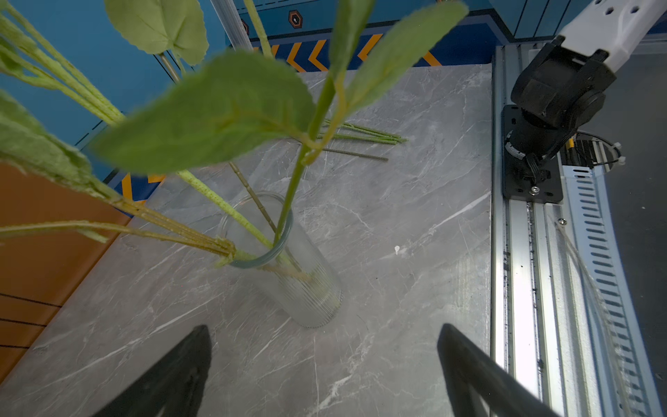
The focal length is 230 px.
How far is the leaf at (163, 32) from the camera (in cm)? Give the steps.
True span ≈ 5.9 cm
Edge pixels: (120, 32), (205, 32)
Apparent span = 205 - 120 = 85 px
Depth = focal length * true span / apparent span = 230 * 5.9 / 85 = 16.0 cm
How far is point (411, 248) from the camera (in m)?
0.355
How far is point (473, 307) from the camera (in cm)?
29.9
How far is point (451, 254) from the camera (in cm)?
33.8
